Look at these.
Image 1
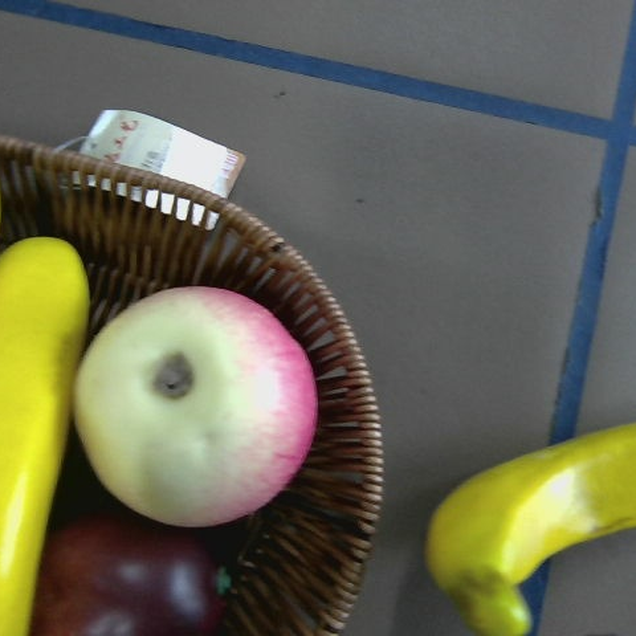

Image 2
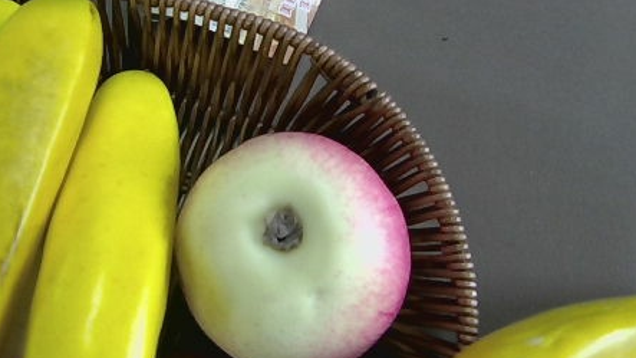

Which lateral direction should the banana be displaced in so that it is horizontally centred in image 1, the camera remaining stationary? left
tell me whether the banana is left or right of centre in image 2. left
